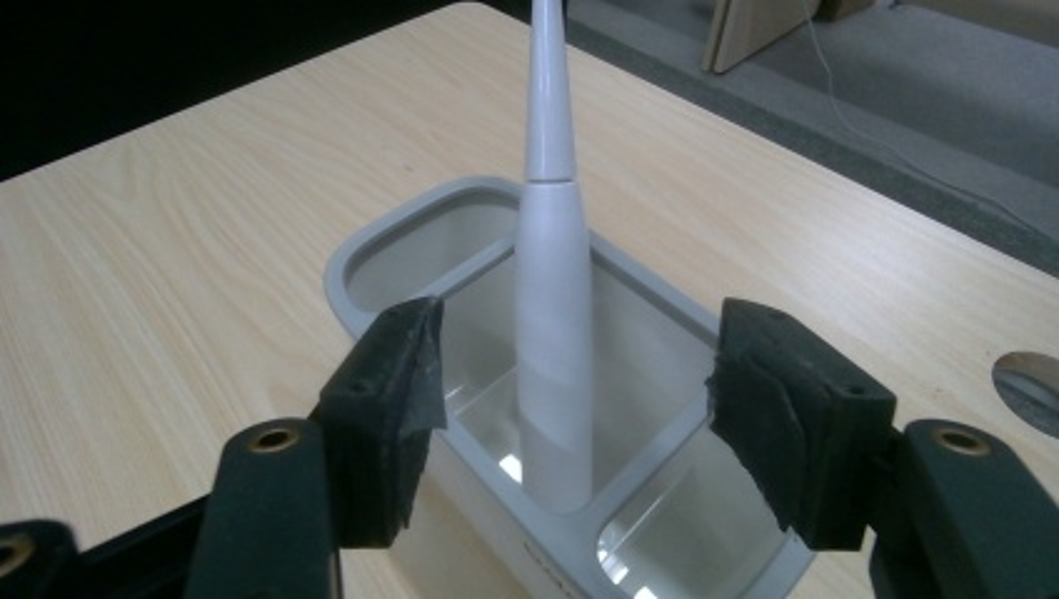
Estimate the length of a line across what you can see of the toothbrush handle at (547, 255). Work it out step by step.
Actual span ≈ 2.1 cm
Edge pixels: (517, 256), (589, 254)
Span in the image = √((589 − 517)² + (256 − 254)²) = 72 px
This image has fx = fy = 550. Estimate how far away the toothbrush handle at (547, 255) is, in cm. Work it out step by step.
Depth = focal length × actual span / span in the image = 550 × 2.1 / 72 = 16.0 cm
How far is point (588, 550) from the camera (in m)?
0.11
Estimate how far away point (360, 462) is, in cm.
6.8
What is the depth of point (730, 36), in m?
1.44
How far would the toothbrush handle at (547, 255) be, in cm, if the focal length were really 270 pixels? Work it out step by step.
Depth = focal length × actual span / span in the image = 270 × 2.1 / 72 = 7.9 cm
